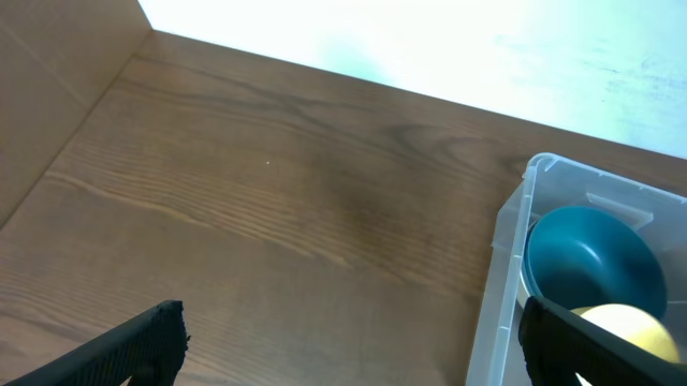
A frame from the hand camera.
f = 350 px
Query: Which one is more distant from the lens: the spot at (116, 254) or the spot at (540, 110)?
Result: the spot at (540, 110)
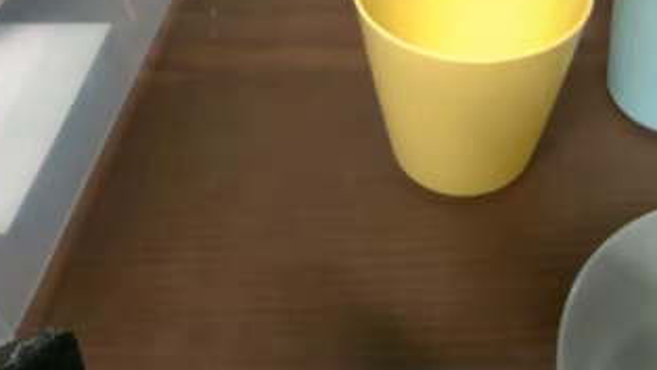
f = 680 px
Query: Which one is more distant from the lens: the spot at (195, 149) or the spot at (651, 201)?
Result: the spot at (195, 149)
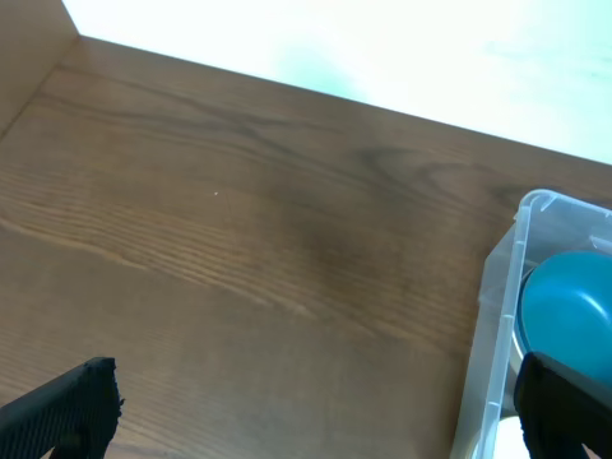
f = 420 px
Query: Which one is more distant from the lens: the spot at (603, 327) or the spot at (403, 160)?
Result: the spot at (403, 160)
